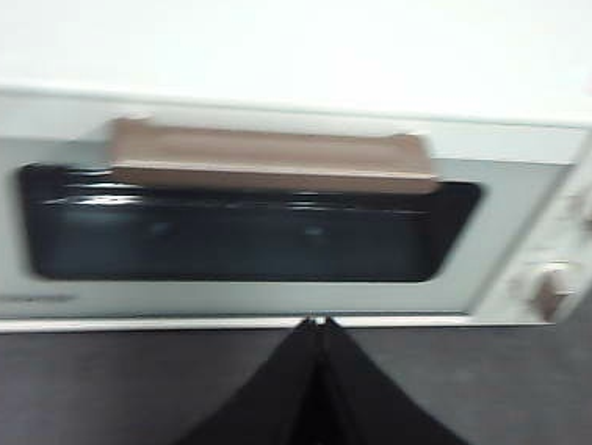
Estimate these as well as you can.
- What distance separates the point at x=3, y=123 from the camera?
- 28.7 centimetres.
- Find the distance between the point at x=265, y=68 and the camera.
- 30.6 centimetres.
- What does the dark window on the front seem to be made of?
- It seems to be made of glass.
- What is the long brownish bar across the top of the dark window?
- It is the door handle.
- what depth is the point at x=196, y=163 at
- 28.5 centimetres.
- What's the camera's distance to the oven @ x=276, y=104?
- 29.3 centimetres.
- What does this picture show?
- It shows a blurry close view of the front of a white toaster oven with a brownish handle, a dark window and knobs on the right, above a dark surface.
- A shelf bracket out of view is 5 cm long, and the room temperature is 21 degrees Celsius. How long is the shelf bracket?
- The shelf bracket is 5 cm long.
